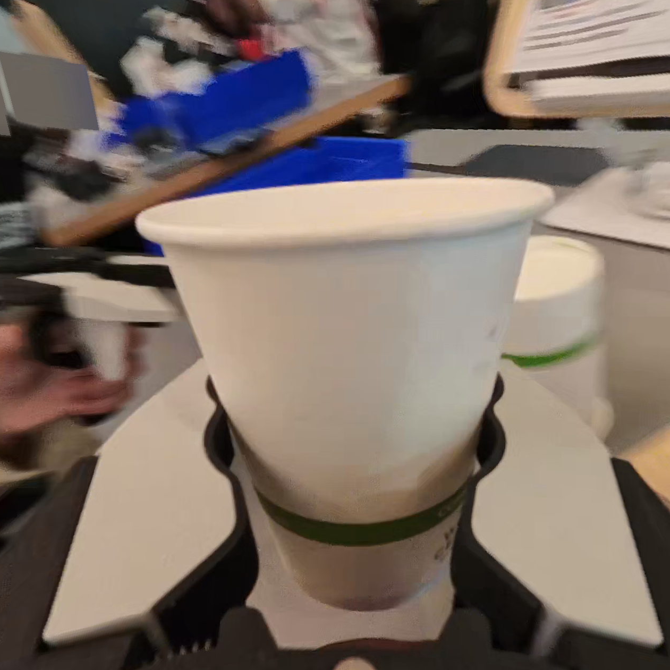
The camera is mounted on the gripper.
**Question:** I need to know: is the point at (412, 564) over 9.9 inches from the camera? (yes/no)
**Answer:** no

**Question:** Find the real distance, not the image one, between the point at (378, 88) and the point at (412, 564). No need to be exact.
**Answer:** 39 inches

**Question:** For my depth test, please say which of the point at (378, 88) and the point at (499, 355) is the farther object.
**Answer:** the point at (378, 88)

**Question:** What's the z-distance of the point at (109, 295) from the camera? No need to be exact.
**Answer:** 10 inches

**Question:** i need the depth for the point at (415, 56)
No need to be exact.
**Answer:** 75 inches

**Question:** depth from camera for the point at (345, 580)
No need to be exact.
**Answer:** 4 inches

